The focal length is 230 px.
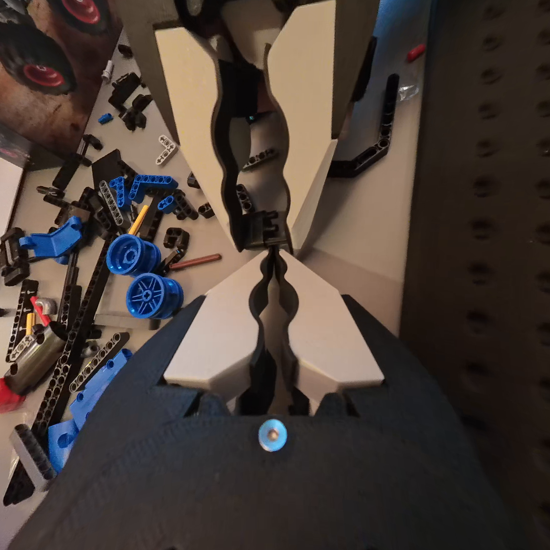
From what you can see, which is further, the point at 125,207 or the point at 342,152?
the point at 125,207

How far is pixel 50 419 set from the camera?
0.549 ft

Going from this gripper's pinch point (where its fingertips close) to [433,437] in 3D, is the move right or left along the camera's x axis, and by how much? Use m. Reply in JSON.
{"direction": "right", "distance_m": 0.036}

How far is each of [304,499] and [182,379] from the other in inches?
1.57

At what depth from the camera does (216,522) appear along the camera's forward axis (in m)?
0.038

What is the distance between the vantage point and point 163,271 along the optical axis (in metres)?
0.174

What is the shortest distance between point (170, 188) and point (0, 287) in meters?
0.207

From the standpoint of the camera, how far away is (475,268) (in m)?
0.106

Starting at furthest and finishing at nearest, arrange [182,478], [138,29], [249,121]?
[249,121] → [138,29] → [182,478]

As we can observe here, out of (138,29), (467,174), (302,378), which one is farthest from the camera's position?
(467,174)

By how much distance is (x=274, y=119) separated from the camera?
0.182m

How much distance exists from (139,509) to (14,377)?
0.229 meters

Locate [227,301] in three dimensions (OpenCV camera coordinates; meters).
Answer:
(-0.019, 0.010, 0.092)

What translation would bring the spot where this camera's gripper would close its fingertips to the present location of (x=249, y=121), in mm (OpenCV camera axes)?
(-21, -107, 33)

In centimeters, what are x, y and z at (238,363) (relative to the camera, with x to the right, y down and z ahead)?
(-1.1, 2.6, 6.8)

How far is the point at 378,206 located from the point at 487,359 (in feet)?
0.310

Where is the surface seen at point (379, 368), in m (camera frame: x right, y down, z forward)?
(0.030, 0.027, 0.067)

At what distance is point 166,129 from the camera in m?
0.211

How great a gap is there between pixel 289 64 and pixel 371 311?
0.121 metres

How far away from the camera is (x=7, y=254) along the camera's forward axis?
220 mm

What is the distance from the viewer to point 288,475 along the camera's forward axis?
0.143ft

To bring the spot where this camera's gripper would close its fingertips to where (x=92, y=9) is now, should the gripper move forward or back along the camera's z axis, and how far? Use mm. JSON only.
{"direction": "forward", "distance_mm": 85}

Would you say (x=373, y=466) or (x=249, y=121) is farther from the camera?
(x=249, y=121)

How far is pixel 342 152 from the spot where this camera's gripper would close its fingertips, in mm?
84

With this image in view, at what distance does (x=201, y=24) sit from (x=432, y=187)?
131 millimetres

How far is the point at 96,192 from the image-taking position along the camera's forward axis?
216 millimetres

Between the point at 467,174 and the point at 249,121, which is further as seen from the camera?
the point at 249,121
